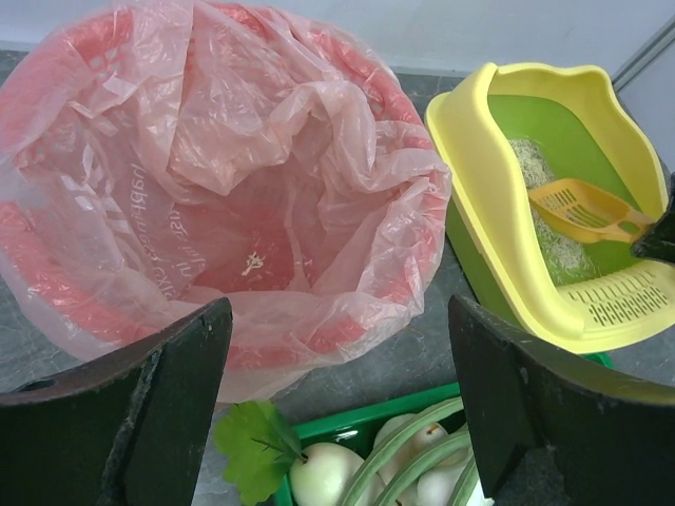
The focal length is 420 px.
Looking at the image, is the bag located at (200, 152) situated on the gripper's left or right?
Options: left | right

left

Please tell me the depth of the bag located at (200, 152) as seen from the camera.
Options: 11.3 inches | 24.4 inches

11.3 inches

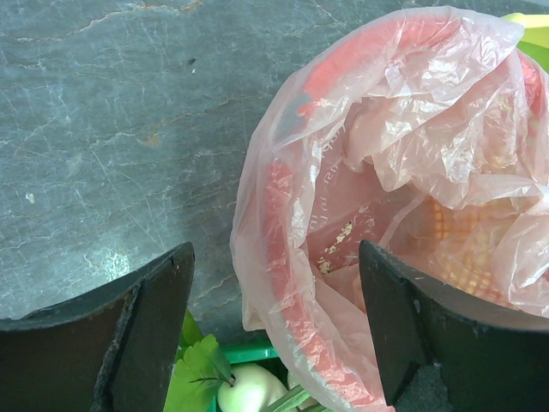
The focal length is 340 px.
Looking at the image, is the pink bag located at (405, 142) situated on the gripper's left or right?
Options: right | left

right

Please tell me the depth of the pink bag located at (405, 142) as seen from the camera.
Options: 17.2 inches | 5.5 inches | 3.1 inches | 9.7 inches

9.7 inches

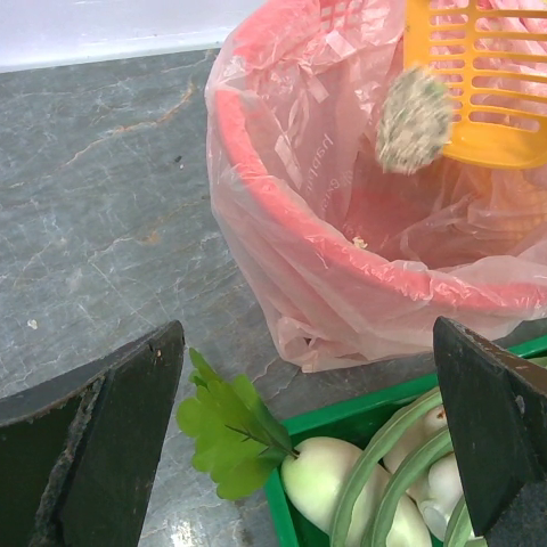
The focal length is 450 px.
Looking at the image, is the bagged bin located at (353, 253) situated on the gripper's left or right?
Options: left | right

right

Please tell me the depth of the white radish located at (315, 475) as seen from the camera.
Options: 21.3 inches | 11.2 inches

11.2 inches

